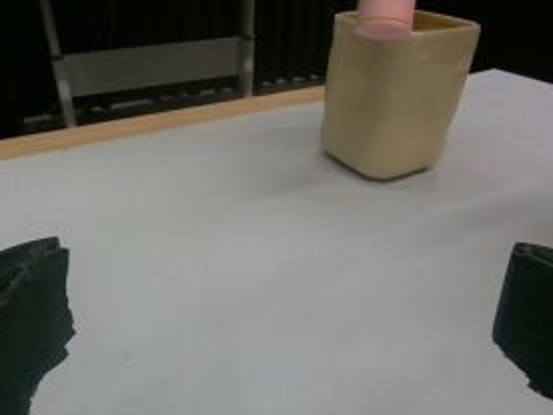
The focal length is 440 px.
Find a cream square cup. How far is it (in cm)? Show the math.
Pixel: (395, 79)
Edges: (384, 177), (405, 38)
Size in pixels = √((405 - 384)² + (177 - 38)²) = 141 px
Real size ≈ 9.9 cm
Depth = focal length × real size / size in pixels = 440 × 9.9 / 141 = 30.9 cm
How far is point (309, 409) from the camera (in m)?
0.185
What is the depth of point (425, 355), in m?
0.209
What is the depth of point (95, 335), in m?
0.215
